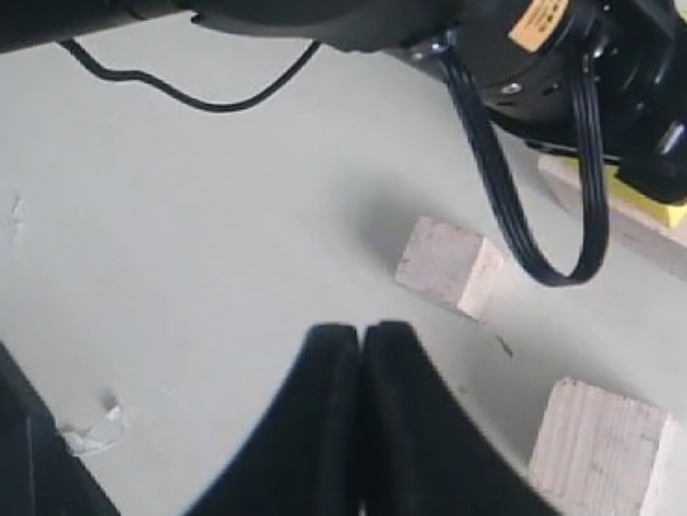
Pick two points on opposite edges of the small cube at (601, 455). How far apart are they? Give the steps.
True span ≈ 4.9 cm
Opposite edges: (586, 508), (620, 397)
Span in pixels = √((620 − 586)² + (508 − 397)²) = 116 px
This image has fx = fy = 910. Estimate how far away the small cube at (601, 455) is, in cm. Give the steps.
Distance from the camera = focal length × true span / span in pixels = 910 × 4.9 / 116 = 38.4 cm
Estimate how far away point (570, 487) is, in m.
0.400
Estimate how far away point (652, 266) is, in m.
0.469
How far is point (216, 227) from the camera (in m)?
0.595
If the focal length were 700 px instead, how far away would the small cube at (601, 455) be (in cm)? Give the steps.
Distance from the camera = focal length × true span / span in pixels = 700 × 4.9 / 116 = 29.6 cm
